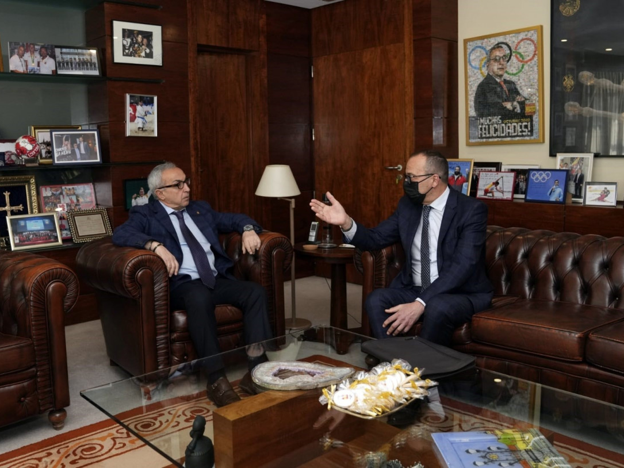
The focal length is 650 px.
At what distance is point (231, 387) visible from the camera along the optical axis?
2305 millimetres

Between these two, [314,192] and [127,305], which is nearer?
[127,305]

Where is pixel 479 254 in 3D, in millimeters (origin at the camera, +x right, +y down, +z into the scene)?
(876, 107, 3411)

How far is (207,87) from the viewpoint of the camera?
5744mm

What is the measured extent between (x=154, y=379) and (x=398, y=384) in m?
0.93

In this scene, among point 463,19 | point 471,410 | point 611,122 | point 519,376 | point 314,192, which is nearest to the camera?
point 471,410

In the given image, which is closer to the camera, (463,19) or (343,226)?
(343,226)

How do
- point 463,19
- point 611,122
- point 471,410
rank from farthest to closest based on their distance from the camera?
point 463,19 → point 611,122 → point 471,410

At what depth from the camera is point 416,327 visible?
130 inches

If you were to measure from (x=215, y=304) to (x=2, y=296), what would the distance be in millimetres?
1065

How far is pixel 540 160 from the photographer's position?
4.97m

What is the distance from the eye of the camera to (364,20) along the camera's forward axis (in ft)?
19.2

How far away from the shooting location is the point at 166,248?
3539 millimetres

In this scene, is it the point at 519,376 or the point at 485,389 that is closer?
the point at 485,389

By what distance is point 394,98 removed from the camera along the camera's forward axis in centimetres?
567

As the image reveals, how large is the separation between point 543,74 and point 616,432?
3.55m

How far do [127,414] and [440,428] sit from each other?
0.99 m

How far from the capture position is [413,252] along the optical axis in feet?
11.6

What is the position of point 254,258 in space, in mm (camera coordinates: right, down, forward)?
(-332, 141, 3767)

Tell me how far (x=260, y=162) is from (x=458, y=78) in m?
1.91

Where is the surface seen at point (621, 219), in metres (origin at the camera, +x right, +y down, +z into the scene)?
(1.94, -0.09, 4.09)

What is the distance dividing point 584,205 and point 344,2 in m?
2.98

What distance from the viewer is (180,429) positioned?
2.03 meters
